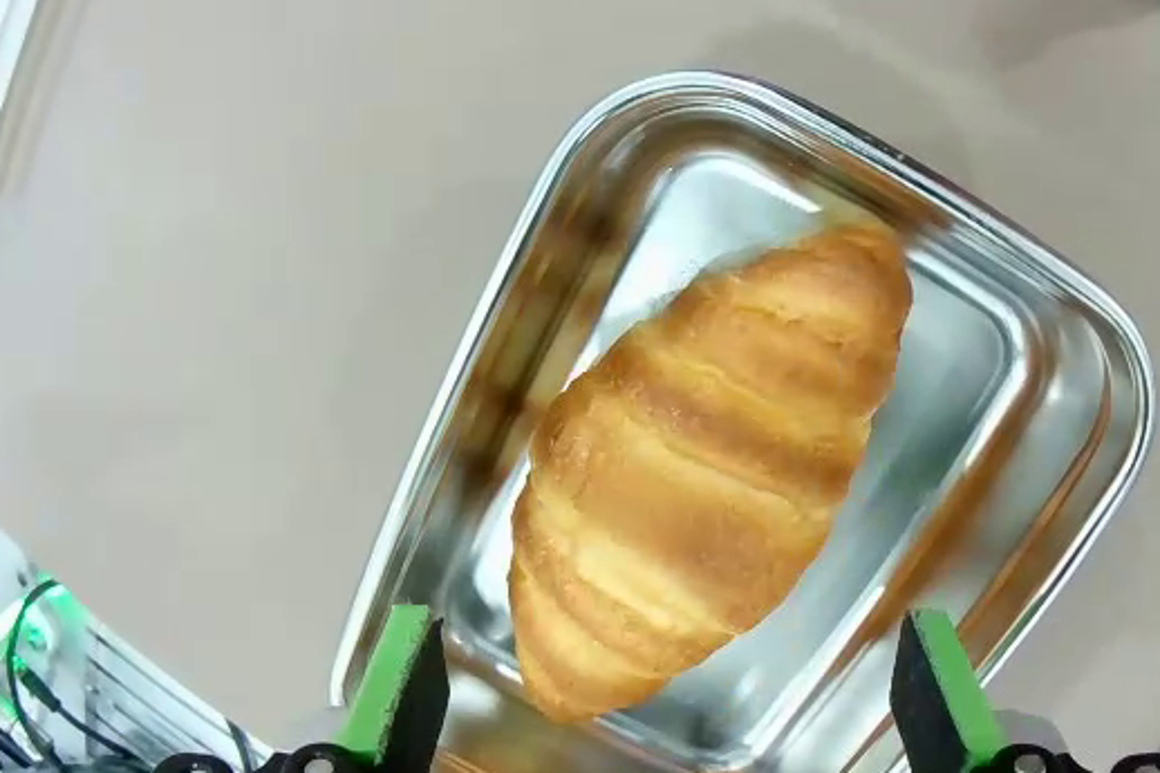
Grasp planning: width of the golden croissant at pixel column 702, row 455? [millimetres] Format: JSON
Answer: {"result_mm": 65}
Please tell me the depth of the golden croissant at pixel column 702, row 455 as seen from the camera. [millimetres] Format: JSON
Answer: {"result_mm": 166}
